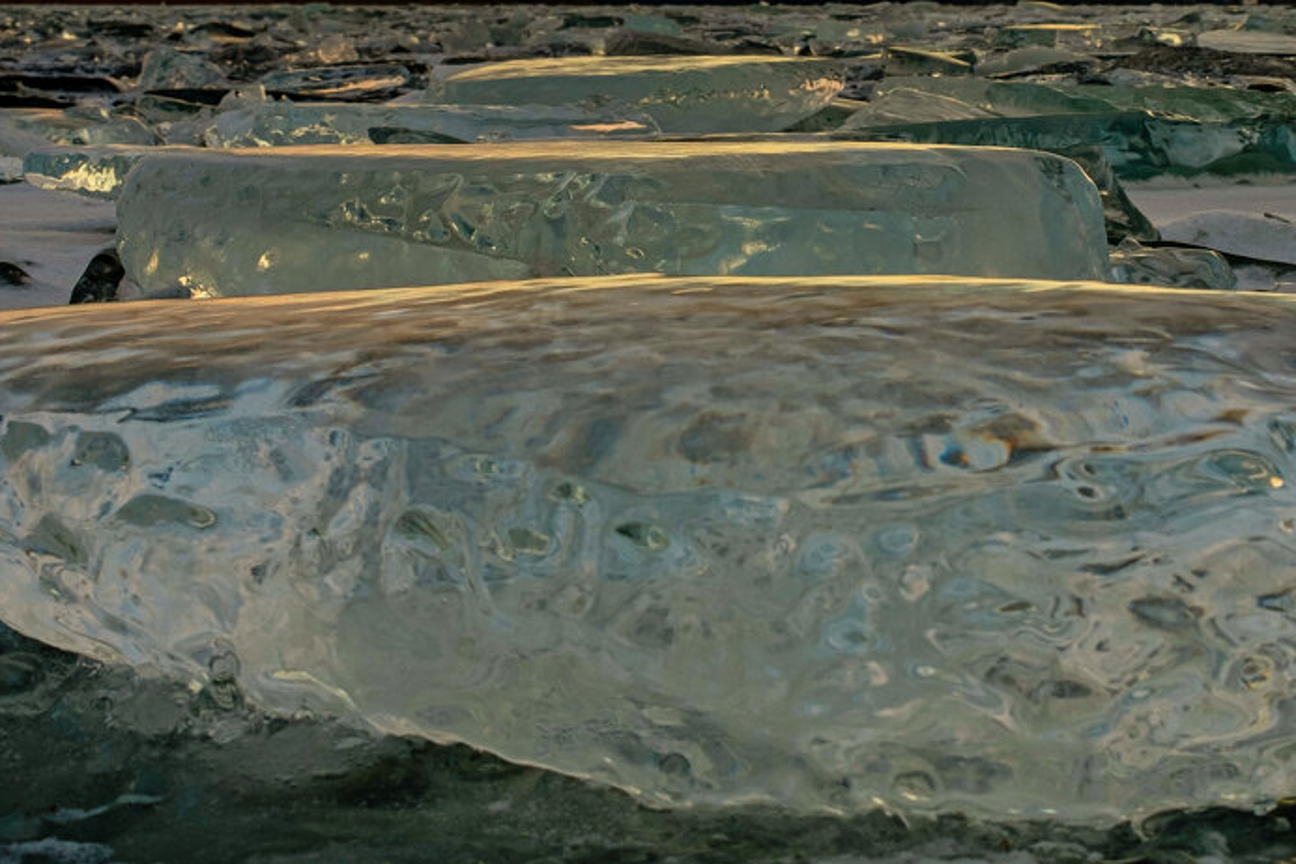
Prompt: how big is the large transparent ice block @ (597, 216) lengthwise
(in meters) No need to be exact. Number only.
Response: 0.9

Prompt: Depth to the large transparent ice block @ (597, 216), please. (in meters) No need to be exact. Number only.
Response: 2.1

